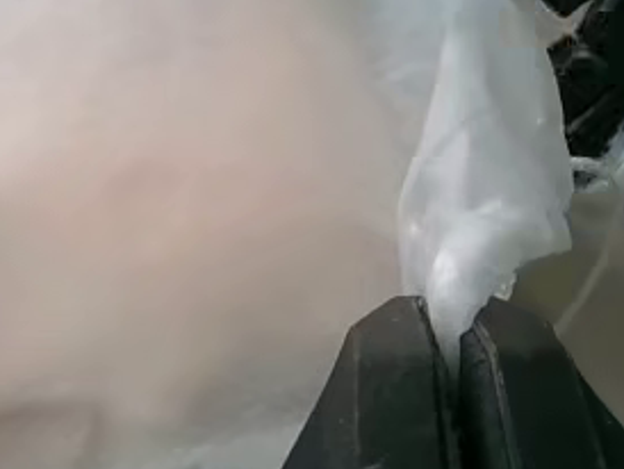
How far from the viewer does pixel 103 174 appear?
0.365 ft

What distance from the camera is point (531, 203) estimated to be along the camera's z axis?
0.314 feet

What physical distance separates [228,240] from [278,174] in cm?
1.0

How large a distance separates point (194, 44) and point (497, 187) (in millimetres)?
46

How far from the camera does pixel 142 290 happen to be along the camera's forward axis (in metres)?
0.109

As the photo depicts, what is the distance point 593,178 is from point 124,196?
6.78 inches

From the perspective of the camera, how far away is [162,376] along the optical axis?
0.108 meters

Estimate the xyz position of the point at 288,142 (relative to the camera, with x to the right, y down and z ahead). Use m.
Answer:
(-0.003, -0.011, 0.114)

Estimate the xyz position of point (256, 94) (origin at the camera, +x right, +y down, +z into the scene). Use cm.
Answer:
(-0.7, -1.8, 11.6)

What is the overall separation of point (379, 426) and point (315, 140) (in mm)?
52

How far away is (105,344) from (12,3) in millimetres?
47

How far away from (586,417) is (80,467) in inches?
2.50

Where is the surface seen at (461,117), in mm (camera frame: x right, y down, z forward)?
(17, -13, 102)

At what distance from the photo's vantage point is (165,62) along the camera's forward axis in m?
0.118

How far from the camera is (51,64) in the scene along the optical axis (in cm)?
11.6

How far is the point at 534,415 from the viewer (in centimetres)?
7.0

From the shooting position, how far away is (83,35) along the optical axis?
118 mm

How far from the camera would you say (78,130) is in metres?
0.113
